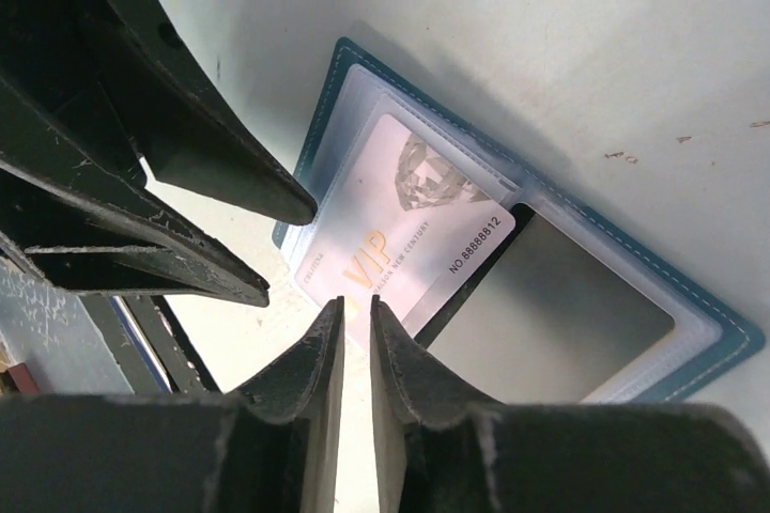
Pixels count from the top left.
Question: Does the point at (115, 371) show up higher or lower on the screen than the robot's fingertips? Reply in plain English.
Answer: In the photo, the point at (115, 371) appears lower than the robot's fingertips.

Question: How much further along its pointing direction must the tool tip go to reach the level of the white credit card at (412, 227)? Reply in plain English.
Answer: To be level with the white credit card at (412, 227), the gripper must still advance 1.0 inches.

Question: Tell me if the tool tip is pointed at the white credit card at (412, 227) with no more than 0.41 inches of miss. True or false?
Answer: false

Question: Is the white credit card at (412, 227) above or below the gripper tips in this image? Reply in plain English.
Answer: The white credit card at (412, 227) appears above the gripper tips in the image.

